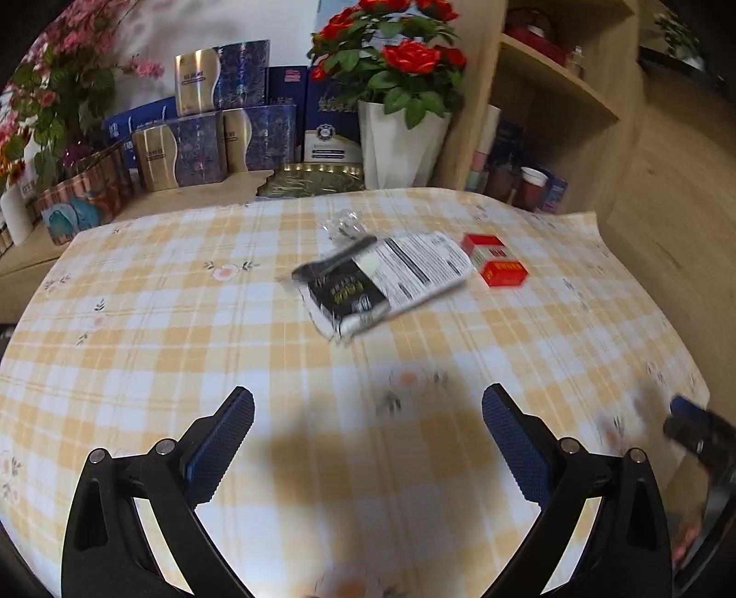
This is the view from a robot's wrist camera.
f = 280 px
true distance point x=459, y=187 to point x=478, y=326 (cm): 33.3
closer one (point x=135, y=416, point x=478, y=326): point x=135, y=416
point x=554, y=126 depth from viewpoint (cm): 57.9
